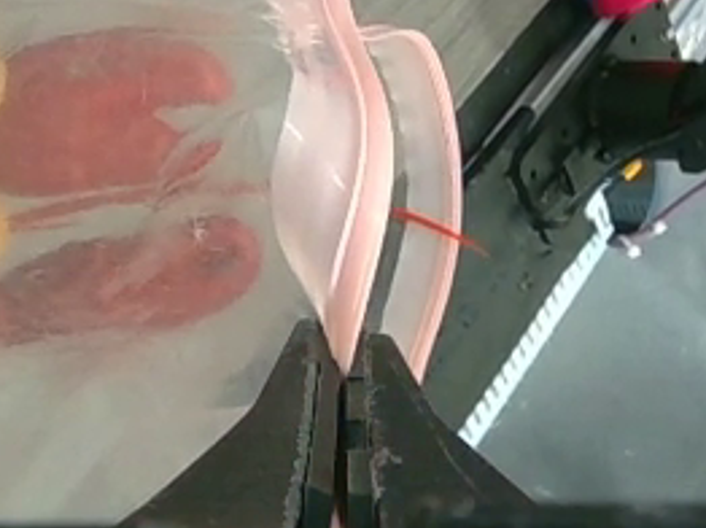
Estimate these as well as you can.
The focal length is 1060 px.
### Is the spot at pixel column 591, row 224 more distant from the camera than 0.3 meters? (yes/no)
Yes

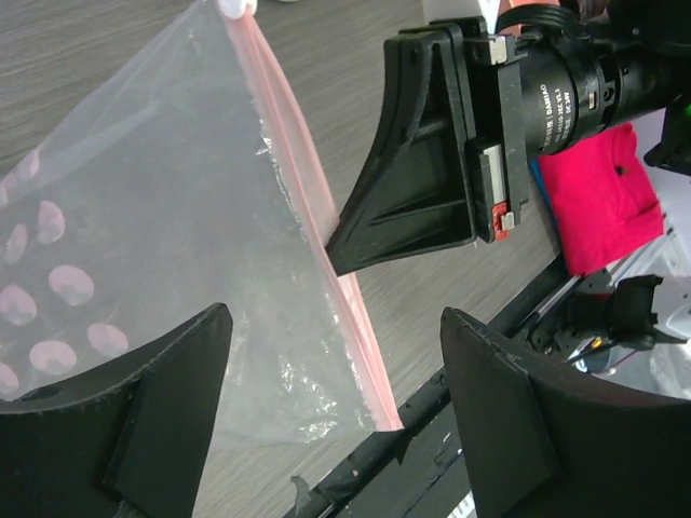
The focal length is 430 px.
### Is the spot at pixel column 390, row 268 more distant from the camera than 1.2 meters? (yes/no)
No

